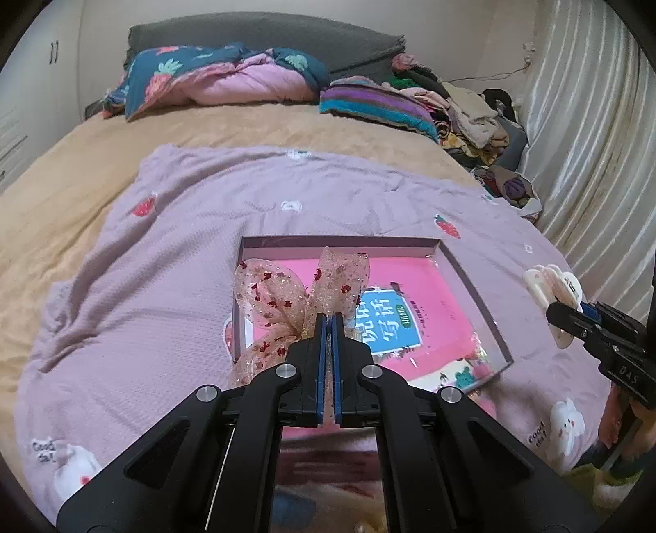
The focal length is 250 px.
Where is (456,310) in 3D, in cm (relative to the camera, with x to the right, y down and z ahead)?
(18.4, 6.9, 32.3)

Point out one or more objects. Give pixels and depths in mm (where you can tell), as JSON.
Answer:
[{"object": "lilac blanket", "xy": [144, 287], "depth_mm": 238}, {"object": "shallow box", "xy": [476, 287]}, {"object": "sheer sequined bow", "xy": [287, 304], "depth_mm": 139}]

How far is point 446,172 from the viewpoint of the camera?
749 mm

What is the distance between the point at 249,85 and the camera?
87.2 cm

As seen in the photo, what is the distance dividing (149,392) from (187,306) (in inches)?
4.08

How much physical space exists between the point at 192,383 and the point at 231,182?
13.56 inches

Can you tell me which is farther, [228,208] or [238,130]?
[238,130]

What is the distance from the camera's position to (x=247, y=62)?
860mm

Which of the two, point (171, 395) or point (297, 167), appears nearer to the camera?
point (171, 395)

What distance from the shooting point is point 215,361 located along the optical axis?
21.3cm

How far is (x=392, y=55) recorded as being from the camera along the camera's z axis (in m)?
1.43

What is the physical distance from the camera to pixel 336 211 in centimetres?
41.9

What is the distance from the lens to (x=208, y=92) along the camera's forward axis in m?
0.81

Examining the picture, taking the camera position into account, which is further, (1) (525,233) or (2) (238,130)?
(2) (238,130)

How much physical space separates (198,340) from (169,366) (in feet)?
0.14

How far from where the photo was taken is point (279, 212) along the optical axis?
0.38 m

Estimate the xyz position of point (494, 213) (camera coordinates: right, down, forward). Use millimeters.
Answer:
(471, -136, 590)

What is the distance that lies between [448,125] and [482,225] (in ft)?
4.15
